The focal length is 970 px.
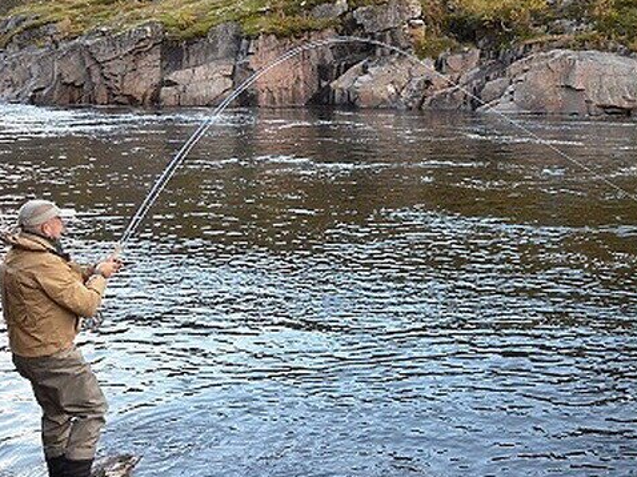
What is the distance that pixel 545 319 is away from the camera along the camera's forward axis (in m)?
12.7

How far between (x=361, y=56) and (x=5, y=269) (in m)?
56.9

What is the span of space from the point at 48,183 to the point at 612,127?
955 inches

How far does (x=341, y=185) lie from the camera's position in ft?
82.6

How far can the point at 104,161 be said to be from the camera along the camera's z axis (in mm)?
31379

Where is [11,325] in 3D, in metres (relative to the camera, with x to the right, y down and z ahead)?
(-2.21, 0.63, 7.10)

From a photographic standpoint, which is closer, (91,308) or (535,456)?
(91,308)

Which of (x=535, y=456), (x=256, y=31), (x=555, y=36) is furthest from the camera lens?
(x=256, y=31)

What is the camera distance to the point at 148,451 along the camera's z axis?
881 cm

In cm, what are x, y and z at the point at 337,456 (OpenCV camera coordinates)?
(17, 192, 858)

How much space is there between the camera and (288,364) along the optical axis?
36.4ft

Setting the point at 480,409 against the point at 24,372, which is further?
the point at 480,409

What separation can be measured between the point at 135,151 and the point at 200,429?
26.2 m

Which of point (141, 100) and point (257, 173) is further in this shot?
point (141, 100)

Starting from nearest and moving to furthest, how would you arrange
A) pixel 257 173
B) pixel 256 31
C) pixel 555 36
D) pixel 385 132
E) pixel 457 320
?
1. pixel 457 320
2. pixel 257 173
3. pixel 385 132
4. pixel 555 36
5. pixel 256 31

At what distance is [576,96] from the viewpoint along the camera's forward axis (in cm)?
4767

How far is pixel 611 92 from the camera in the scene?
46852mm

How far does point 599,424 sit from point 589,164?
803 inches

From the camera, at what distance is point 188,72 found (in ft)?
215

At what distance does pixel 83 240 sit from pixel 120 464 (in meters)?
11.2

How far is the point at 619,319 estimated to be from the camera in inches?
498

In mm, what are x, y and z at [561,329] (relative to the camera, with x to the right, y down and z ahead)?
(3086, 1159, 12233)

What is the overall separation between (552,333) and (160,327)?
197 inches
